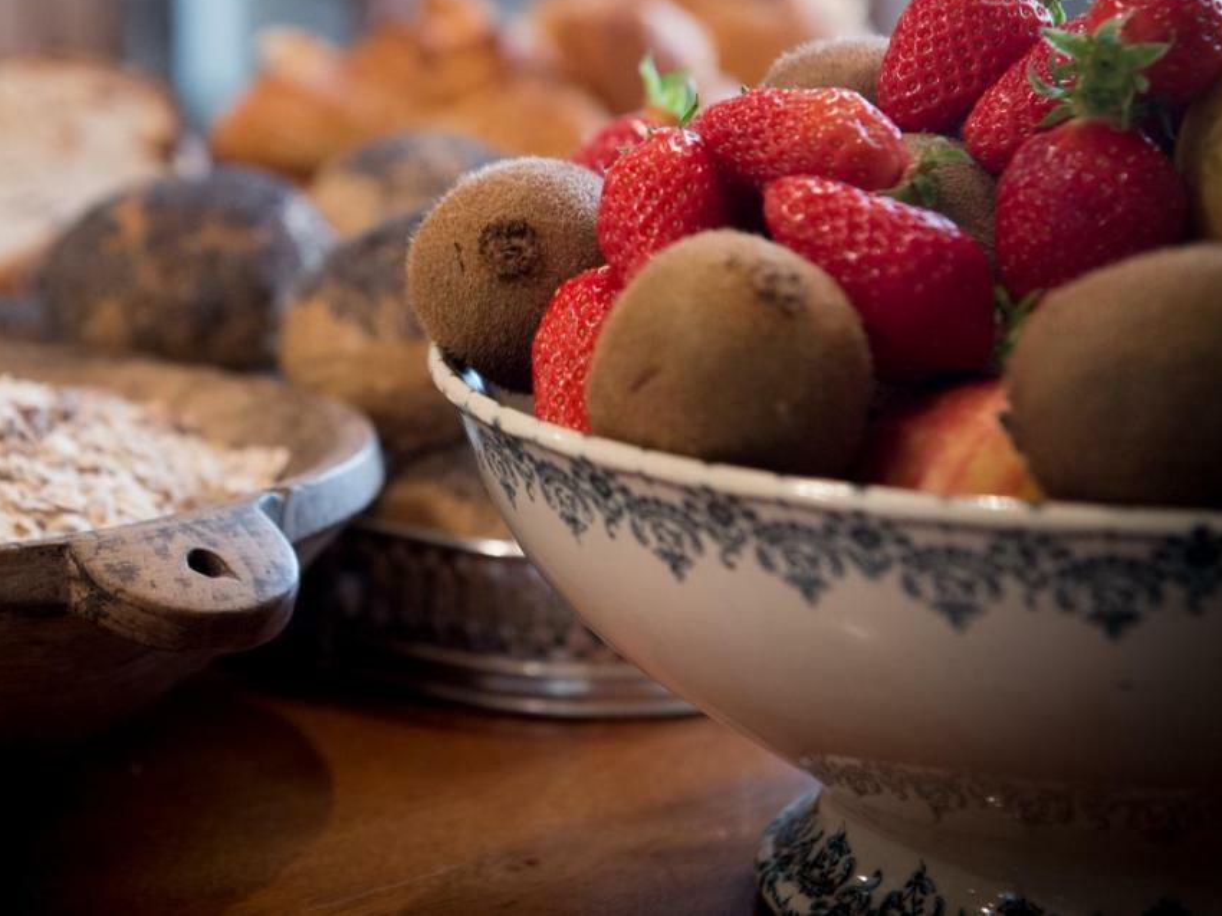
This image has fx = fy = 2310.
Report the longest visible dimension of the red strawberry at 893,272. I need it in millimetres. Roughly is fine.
49 mm

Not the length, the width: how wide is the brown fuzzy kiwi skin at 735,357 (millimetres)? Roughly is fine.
47 mm

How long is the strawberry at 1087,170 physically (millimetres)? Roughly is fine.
50 mm

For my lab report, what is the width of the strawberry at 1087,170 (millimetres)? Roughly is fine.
31 mm

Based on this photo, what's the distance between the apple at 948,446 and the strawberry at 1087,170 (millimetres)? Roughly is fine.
56 mm

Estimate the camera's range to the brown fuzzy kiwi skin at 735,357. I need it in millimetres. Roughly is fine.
396 mm

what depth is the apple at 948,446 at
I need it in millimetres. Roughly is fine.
404 mm

